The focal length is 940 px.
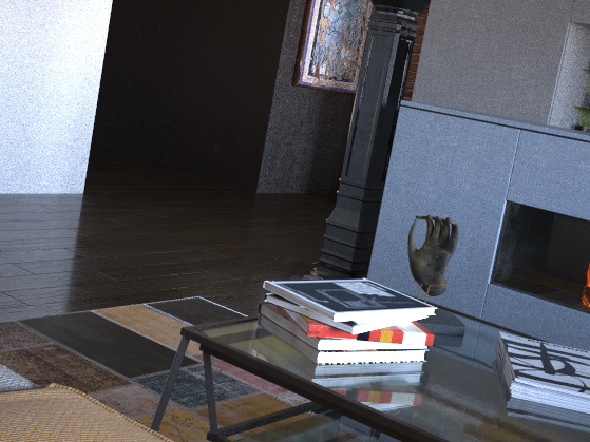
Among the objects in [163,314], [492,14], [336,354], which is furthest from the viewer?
[492,14]

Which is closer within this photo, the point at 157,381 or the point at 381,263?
the point at 157,381

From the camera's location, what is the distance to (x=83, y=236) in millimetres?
4103

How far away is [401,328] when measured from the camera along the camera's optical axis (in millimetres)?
1685

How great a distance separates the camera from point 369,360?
1679 millimetres

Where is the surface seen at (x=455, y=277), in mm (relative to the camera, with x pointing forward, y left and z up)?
(3360, -570, -202)

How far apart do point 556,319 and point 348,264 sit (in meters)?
0.95

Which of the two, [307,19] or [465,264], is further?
[307,19]

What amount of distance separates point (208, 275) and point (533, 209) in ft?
4.40

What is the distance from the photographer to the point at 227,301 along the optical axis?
11.4 ft

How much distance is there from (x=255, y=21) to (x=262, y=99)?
539 mm

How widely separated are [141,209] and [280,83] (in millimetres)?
1698

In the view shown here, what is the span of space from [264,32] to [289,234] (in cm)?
183

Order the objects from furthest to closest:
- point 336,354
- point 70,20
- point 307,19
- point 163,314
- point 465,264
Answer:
1. point 307,19
2. point 70,20
3. point 465,264
4. point 163,314
5. point 336,354

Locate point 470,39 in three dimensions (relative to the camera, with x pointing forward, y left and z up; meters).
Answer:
(5.81, -1.09, 1.13)

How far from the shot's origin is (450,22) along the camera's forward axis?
589 centimetres

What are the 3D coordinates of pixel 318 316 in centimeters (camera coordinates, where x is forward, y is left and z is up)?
(163, -4, -17)

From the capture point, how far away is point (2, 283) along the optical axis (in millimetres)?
3179

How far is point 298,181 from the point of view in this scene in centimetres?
670

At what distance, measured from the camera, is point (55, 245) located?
3.85 m

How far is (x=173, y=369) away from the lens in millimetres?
1674

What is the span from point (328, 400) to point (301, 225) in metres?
3.94
